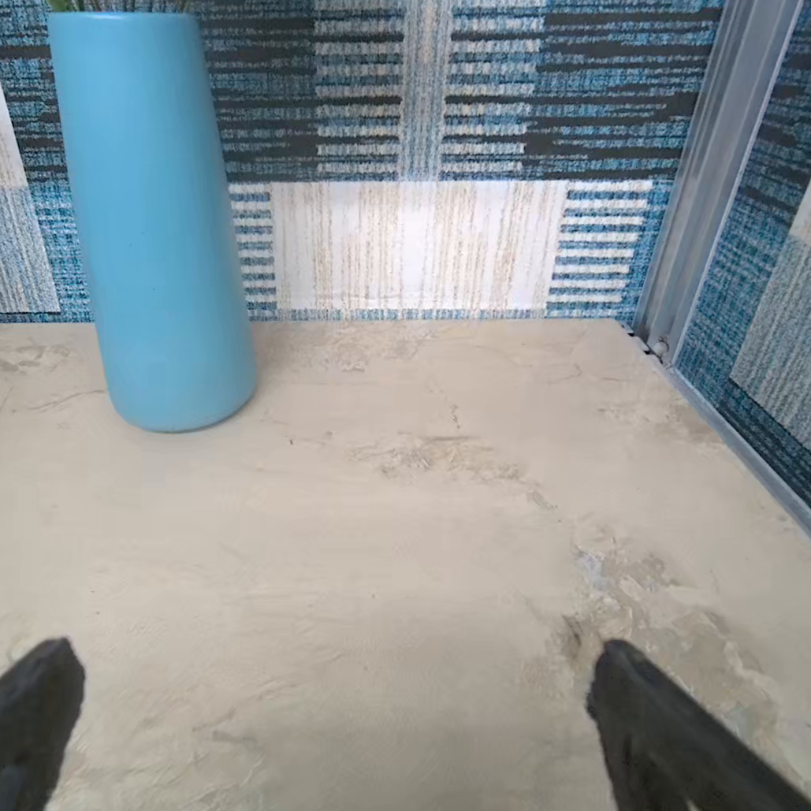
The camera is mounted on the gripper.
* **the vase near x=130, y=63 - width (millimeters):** 83
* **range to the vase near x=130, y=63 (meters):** 0.253
